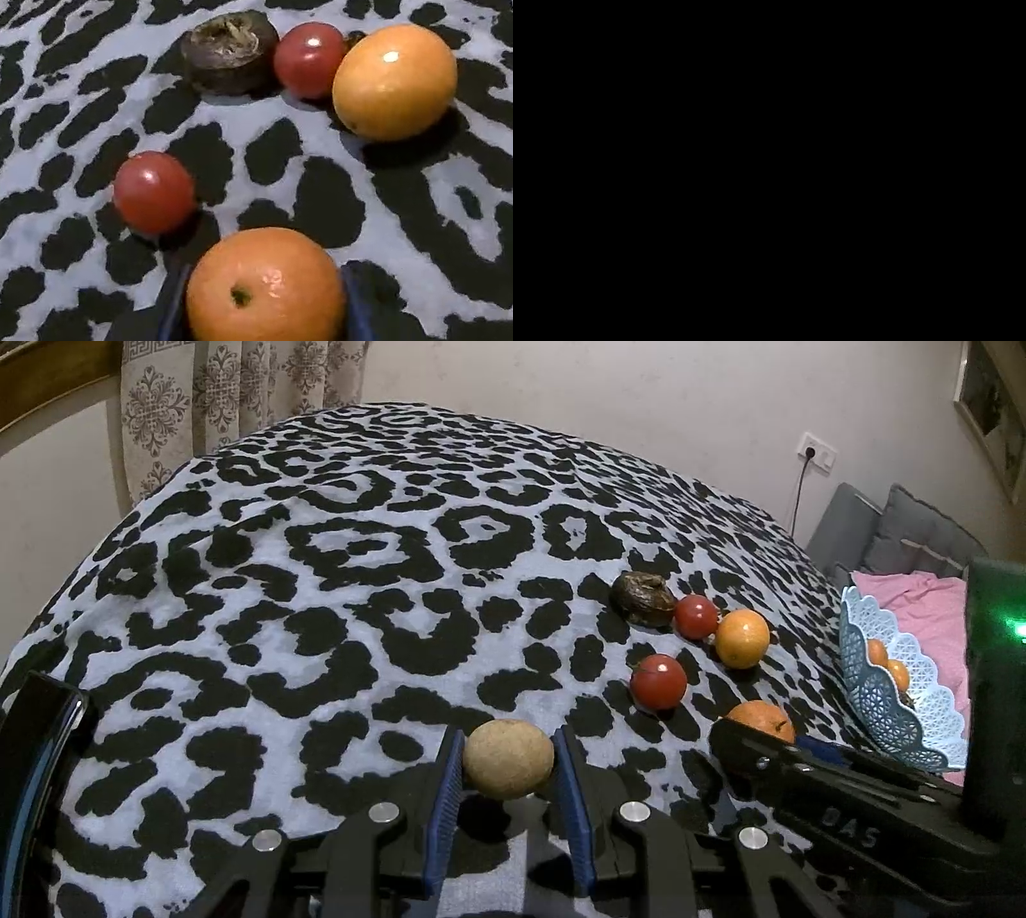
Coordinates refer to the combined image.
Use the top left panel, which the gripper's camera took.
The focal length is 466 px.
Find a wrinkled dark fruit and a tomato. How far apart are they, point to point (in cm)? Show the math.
Wrinkled dark fruit: at (228, 51), depth ~ 17.5 cm
Tomato: at (309, 59), depth ~ 16.3 cm
Gap across the image ~ 3.0 cm
Depth gap = 17.5 - 16.3 = 1.2 cm
Distance = sqrt(gap across the image**2 + depth gap**2) = sqrt(3.0**2 + 1.2**2) = 3.2 cm
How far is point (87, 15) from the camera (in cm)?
24.9
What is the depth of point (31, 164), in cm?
19.0
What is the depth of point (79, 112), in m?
0.202
